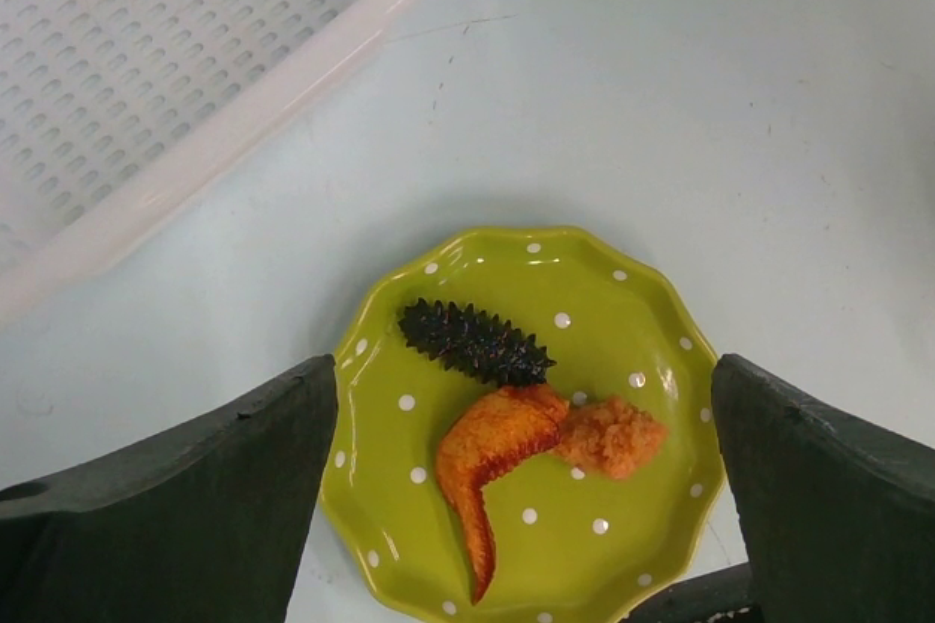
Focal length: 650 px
Which vertical edge of the frame is not the closest one to the white perforated basket at 109,53, right or left?
Right
The white perforated basket at 109,53 lands on which side, right or left, if the image is flipped side-to-side?
Right
